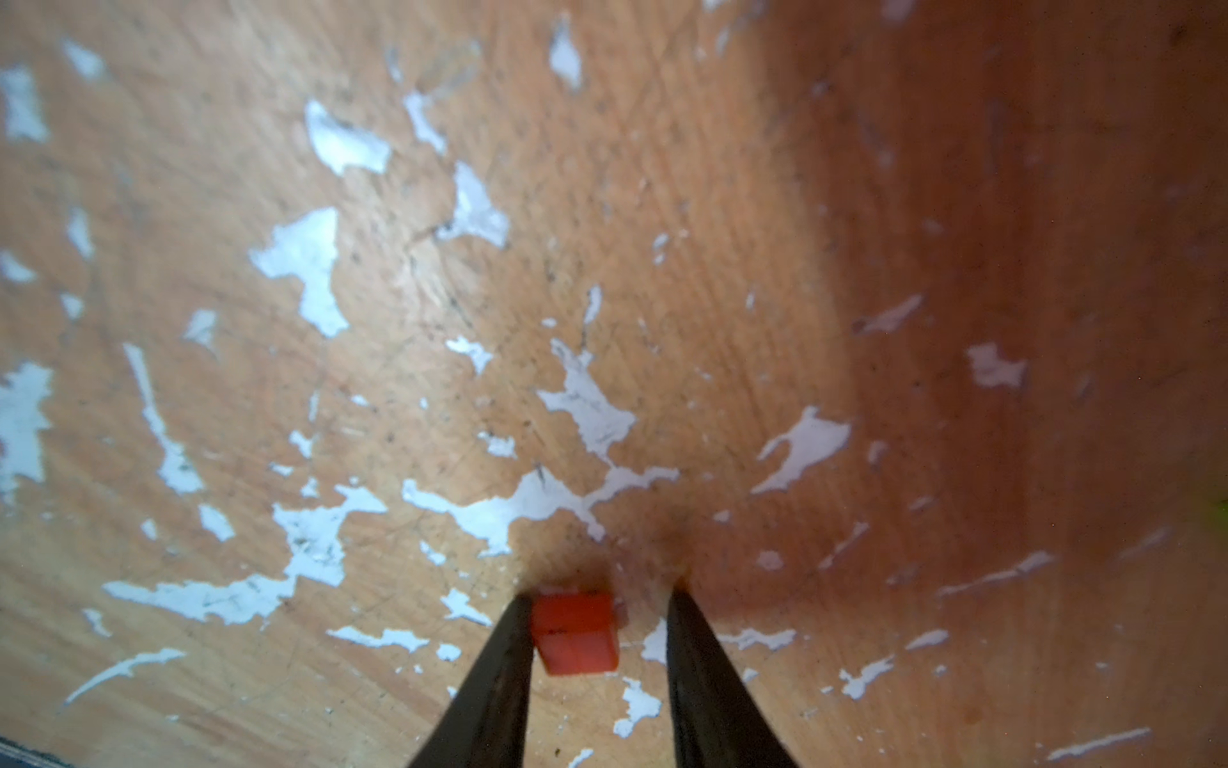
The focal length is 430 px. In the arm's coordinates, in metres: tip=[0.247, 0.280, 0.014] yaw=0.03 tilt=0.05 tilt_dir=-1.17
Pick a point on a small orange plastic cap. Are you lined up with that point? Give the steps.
Small orange plastic cap: at (574, 632)
Spot straight below the gripper: (604, 620)
Gap right in the picture ≈ -0.007 m
Gap up in the picture ≈ 0.003 m
Picture right, in the arm's axes = (cos(yaw), sin(yaw)) = (cos(0.03), sin(0.03)) = (1.000, 0.030)
Picture up, in the arm's axes = (-sin(yaw), cos(yaw)) = (-0.030, 1.000)
Move = gap right × picture right + gap up × picture up = -0.007 × (1.000, 0.030) + 0.003 × (-0.030, 1.000) = (-0.007, 0.003) m
Target = tip + move = (0.247, 0.280) + (-0.007, 0.003) = (0.240, 0.283) m
Distance to move = √((-0.007)² + 0.003²) = 0.008 m
Lined up (within 0.02 m)? 0.008 < 0.02, so yes
